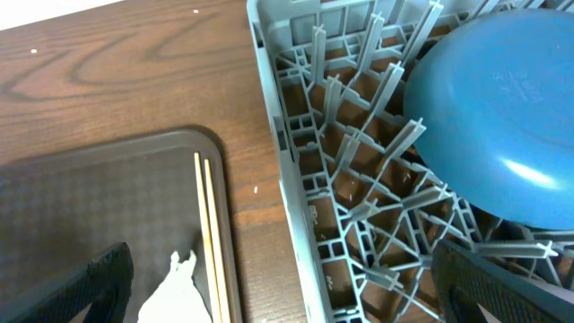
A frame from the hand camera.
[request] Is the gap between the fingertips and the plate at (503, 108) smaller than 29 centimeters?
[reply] yes
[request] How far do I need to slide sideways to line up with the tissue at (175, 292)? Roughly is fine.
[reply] 11 centimeters left
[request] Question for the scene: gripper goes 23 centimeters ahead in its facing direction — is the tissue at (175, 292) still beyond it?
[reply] no
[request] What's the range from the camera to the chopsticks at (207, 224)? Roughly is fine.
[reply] approximately 30 centimeters
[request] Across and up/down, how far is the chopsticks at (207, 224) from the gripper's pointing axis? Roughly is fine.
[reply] 8 centimeters left and 11 centimeters down
